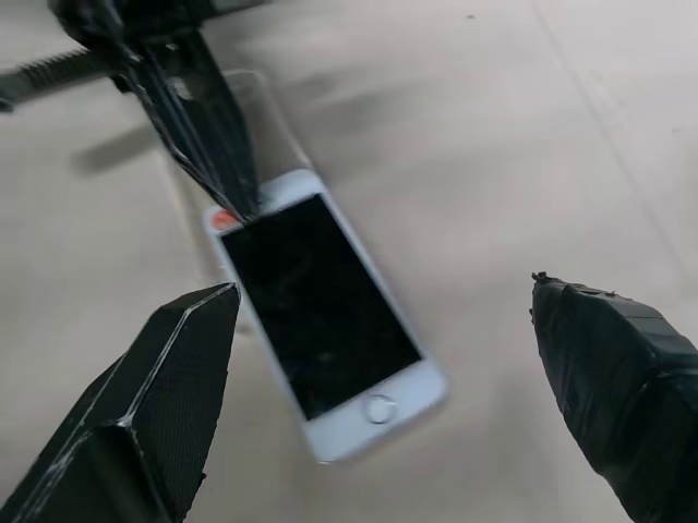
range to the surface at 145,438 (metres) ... 0.060
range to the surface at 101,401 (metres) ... 0.060
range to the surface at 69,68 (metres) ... 0.151
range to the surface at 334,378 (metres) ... 0.164
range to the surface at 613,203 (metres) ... 0.226
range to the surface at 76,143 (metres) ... 0.188
